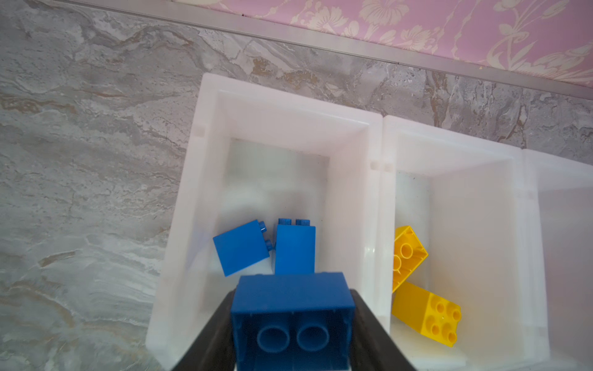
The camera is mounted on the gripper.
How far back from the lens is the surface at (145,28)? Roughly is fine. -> Roughly 20 centimeters from the viewpoint.
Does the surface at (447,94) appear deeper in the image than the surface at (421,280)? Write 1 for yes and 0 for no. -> 1
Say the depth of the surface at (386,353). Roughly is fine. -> I'd estimate 6 centimeters.
